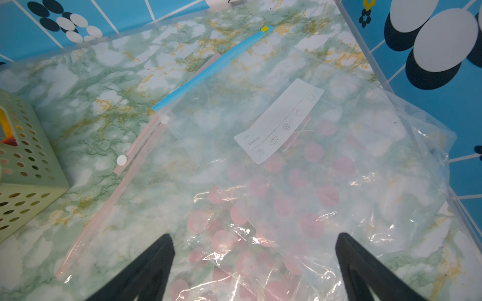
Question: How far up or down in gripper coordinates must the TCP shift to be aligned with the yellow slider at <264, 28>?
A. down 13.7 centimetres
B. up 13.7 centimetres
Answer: B

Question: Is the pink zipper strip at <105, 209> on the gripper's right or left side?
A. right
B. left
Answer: B

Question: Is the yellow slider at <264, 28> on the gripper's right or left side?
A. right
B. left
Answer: A

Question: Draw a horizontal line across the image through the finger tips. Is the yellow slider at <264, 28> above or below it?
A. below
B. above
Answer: B

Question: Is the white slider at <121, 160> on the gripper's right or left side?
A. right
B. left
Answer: B

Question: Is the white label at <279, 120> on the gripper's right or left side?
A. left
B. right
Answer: B

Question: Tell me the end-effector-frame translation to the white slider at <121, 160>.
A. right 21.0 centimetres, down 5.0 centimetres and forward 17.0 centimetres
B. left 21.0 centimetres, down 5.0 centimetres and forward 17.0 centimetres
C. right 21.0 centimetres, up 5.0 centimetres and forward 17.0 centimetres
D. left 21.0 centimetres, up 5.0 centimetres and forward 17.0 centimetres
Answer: B

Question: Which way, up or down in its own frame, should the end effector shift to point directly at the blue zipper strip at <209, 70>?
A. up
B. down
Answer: A

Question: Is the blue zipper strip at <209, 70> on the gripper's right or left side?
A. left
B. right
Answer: A

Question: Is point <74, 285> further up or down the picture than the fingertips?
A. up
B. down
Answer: B

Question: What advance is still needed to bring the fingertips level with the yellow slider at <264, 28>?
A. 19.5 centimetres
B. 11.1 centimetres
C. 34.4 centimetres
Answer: C

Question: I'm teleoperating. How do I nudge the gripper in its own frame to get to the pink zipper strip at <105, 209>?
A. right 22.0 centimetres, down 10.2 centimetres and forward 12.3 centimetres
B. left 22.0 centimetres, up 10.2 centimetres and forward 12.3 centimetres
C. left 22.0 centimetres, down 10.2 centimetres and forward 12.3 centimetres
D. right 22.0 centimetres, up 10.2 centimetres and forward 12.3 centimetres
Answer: C

